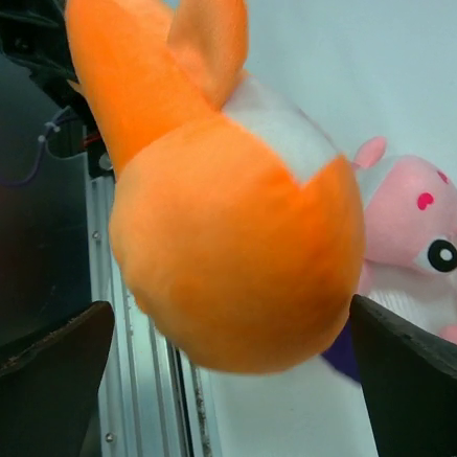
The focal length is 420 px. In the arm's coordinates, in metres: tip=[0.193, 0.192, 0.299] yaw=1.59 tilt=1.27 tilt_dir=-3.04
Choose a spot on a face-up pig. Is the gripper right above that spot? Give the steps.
Face-up pig: pixel (415, 211)
Spot straight below the gripper: (230, 307)
Gap right in the image ≈ 0.102 m
Gap up in the image ≈ 0.122 m
Image right, in the arm's axes = (cos(yaw), sin(yaw)) = (cos(1.59), sin(1.59)) = (-0.019, 1.000)
Image up, in the arm's axes = (-sin(yaw), cos(yaw)) = (-1.000, -0.019)
Move = gap right × image right + gap up × image up = 0.102 × (-0.019, 1.000) + 0.122 × (-1.000, -0.019) = (-0.124, 0.100) m
Goal = tip + move = (0.193, 0.192) + (-0.124, 0.100) = (0.069, 0.292) m
Distance to move = √((-0.124)² + 0.100²) = 0.159 m
Lined up (within 0.02 m)? 0.159 ≥ 0.02, so no
